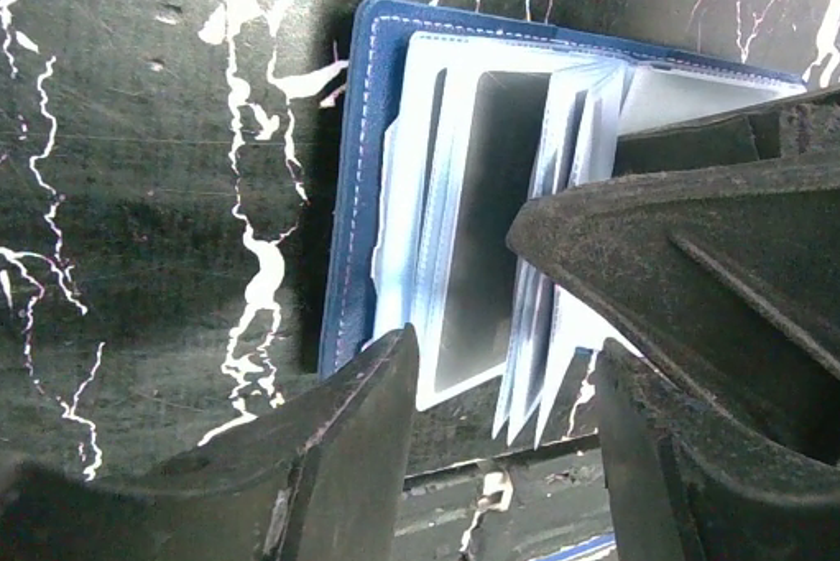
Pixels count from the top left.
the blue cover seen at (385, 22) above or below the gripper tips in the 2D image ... above
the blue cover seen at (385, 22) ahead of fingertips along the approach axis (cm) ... 5.1
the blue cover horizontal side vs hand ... left
